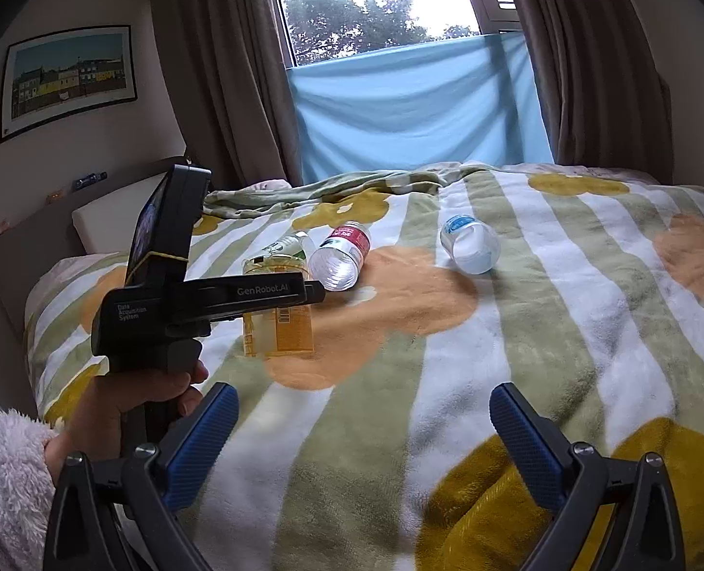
What's the distance from my viewpoint to pixel 429,483? [centimeters] Digits only. 13.5
How far is pixel 234,350 away from pixel 490,193? [centimeters] Digits only. 53.2
How far into the scene is pixel 234,350, counting from the camera? [centimeters] Digits only. 30.6
Which has the larger depth value, pixel 267,389 or pixel 341,74? pixel 341,74
